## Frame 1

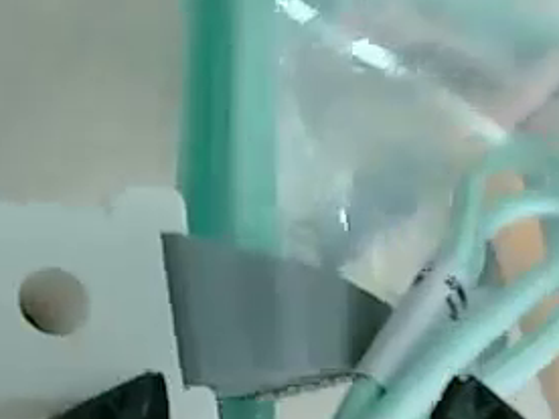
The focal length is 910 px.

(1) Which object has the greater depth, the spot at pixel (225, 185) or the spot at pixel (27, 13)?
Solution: spot at pixel (27, 13)
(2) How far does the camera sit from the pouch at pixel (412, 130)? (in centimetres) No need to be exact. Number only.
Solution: 28
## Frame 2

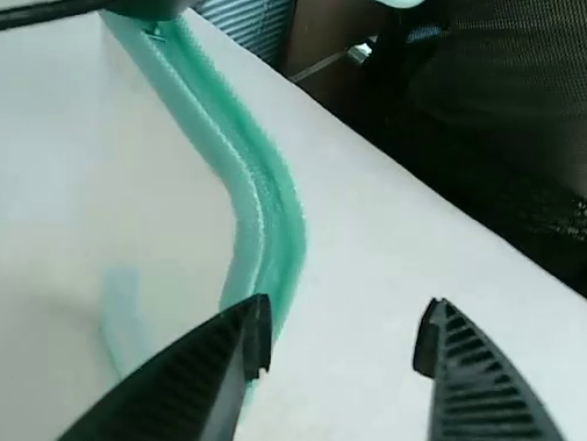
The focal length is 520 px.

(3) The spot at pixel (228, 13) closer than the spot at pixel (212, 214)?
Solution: no
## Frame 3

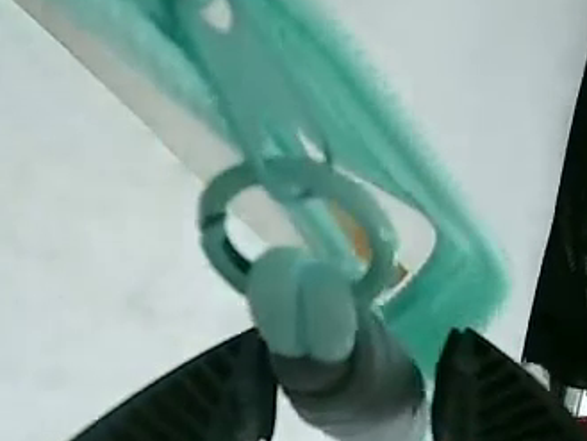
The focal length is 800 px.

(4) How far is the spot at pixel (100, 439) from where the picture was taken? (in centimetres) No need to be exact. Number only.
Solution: 10
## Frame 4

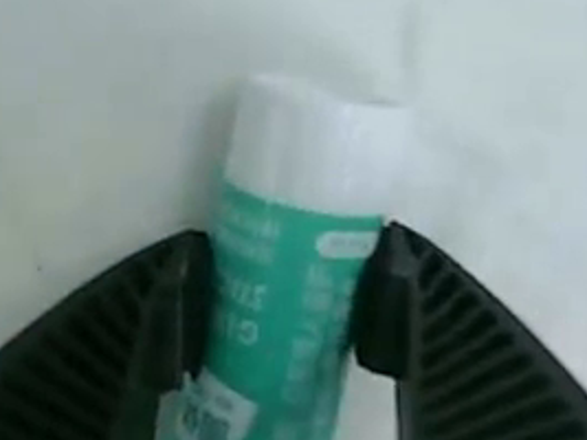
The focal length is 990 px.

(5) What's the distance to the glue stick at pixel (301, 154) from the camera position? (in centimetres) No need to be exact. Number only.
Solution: 13
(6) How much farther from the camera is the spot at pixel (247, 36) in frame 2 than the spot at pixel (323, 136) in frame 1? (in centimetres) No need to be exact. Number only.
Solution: 86
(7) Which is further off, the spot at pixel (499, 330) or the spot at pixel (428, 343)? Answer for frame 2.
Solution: spot at pixel (499, 330)
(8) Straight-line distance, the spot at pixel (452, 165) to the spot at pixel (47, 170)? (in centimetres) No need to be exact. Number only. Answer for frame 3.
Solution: 22
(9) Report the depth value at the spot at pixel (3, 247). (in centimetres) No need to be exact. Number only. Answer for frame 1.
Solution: 13
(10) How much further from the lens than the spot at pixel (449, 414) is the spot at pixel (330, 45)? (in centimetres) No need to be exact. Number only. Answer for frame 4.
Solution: 4
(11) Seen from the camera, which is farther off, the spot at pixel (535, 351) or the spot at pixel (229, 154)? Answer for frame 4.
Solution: spot at pixel (229, 154)
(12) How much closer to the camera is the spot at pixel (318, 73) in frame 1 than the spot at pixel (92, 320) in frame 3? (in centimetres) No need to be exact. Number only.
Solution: 7
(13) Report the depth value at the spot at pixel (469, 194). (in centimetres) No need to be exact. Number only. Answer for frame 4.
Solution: 15
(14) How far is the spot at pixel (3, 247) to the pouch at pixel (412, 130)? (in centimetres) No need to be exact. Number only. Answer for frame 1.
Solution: 18
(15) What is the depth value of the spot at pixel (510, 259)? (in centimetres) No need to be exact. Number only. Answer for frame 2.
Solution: 48
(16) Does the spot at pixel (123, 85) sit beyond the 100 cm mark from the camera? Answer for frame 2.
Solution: no
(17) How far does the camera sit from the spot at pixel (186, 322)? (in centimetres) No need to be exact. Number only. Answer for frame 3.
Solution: 37
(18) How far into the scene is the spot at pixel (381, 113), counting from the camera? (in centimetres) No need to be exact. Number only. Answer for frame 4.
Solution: 13
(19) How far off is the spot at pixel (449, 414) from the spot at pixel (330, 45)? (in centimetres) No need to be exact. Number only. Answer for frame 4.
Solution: 6
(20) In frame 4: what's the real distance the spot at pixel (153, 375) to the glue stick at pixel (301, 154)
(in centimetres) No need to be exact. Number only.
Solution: 3
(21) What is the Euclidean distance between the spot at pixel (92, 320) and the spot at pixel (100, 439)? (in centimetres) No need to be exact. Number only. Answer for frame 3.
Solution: 24
